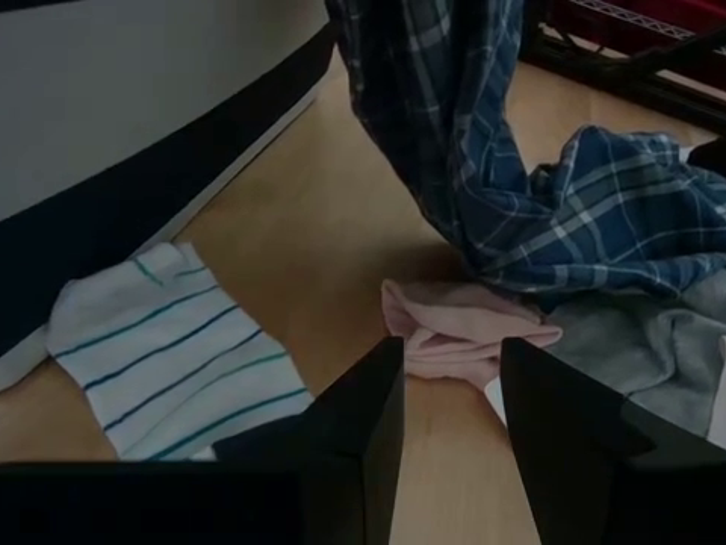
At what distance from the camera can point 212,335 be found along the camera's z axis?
250 millimetres

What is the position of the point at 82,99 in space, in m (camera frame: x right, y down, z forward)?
(-0.090, -0.056, 0.167)

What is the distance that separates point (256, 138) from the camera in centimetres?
33.7

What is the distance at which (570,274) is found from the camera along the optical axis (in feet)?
0.765

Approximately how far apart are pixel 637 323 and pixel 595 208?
0.219ft

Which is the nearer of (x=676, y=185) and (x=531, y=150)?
(x=676, y=185)

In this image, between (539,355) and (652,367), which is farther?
(652,367)

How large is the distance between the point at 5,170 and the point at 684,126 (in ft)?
2.145

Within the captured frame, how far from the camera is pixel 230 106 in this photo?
0.873ft

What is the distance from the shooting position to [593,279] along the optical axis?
232 millimetres

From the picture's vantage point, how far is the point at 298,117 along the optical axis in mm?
411

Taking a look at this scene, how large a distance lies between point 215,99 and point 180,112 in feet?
0.095

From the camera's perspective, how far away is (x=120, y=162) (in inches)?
7.98

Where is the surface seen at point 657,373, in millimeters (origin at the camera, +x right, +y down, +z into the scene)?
(153, 52, 239)

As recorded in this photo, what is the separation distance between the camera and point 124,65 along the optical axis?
173mm

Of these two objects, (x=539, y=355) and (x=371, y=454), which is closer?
(x=371, y=454)

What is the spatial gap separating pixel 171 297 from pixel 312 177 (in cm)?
14.1

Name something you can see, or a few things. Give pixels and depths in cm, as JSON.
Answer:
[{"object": "small pink cloth", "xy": [459, 326], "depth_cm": 24.9}]
